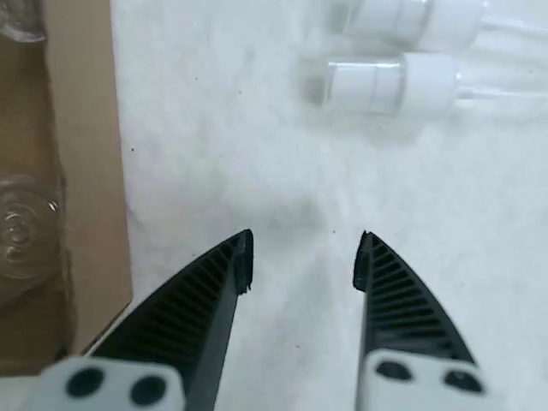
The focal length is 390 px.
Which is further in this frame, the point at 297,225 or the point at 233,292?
the point at 297,225

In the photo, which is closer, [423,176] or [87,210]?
[87,210]

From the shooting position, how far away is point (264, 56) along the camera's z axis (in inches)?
5.41

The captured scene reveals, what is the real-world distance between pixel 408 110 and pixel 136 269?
11.0cm

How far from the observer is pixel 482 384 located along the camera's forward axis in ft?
0.24

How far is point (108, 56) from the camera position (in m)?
0.13

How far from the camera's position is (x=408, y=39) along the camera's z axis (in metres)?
0.13

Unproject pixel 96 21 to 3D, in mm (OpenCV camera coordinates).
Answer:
(-57, -56, 118)

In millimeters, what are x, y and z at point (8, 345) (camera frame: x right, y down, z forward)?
(-71, 36, 99)

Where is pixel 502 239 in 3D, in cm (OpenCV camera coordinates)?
(8.3, 1.3, 14.7)

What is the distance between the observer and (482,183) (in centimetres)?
14.4

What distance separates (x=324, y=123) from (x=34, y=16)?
0.11 m

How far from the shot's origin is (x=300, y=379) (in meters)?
0.15

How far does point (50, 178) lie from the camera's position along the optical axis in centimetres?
13.6

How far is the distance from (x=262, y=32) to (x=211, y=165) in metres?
0.05

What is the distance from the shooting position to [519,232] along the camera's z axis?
0.481 feet

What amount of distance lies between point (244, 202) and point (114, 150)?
0.05m

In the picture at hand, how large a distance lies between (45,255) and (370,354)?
0.12 metres

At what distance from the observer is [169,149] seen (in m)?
0.14

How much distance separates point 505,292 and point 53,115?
0.523 feet
